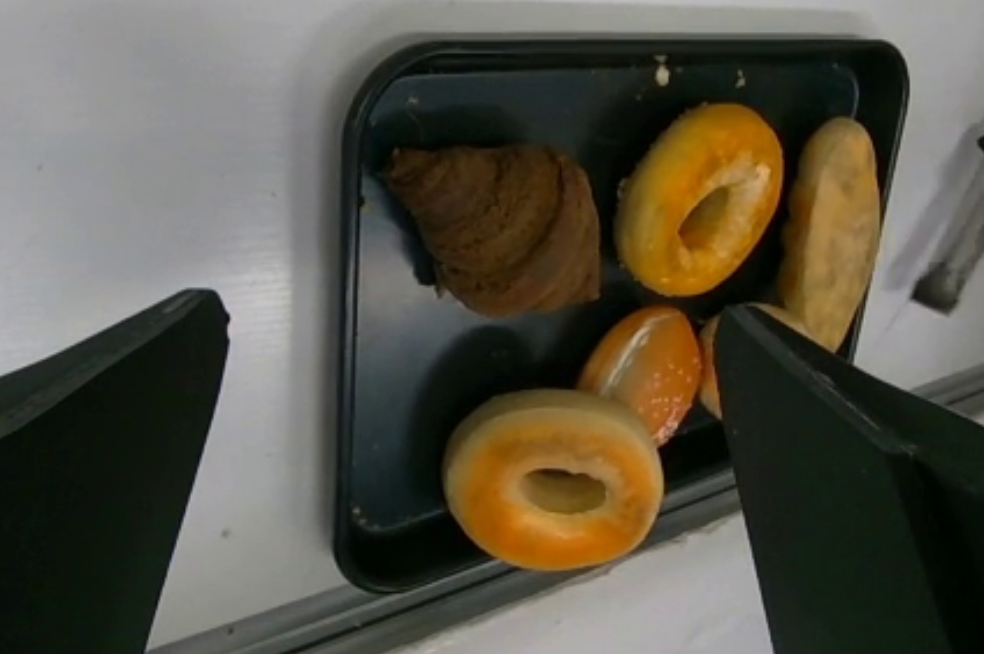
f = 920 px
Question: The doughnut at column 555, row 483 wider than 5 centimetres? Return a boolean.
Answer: True

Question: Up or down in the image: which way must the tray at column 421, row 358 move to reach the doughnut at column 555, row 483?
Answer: Down

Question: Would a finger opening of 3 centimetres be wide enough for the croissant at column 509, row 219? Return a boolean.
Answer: False

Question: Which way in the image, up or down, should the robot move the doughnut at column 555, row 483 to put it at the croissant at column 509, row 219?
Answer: Up

